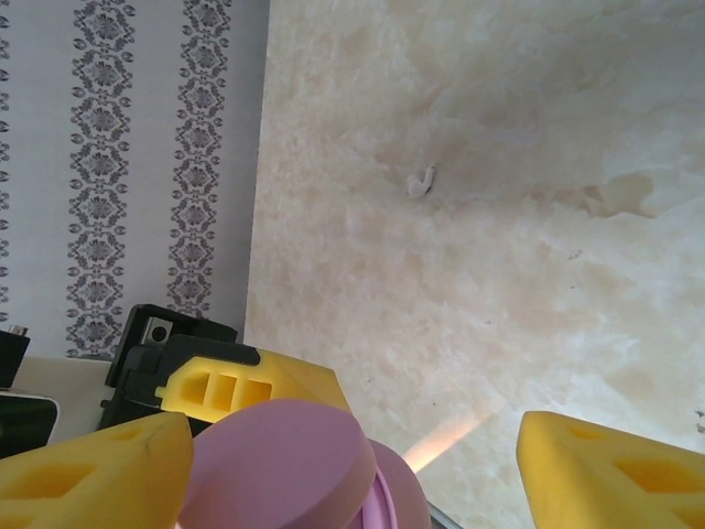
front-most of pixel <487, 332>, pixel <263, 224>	Pixel <487, 332>.
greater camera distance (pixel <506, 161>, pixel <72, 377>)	Pixel <506, 161>.
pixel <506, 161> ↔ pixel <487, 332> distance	13.3 centimeters.
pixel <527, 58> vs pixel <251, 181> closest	Pixel <527, 58>.
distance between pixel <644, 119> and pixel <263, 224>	49.5 centimeters.
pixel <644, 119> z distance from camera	25.5 centimeters.
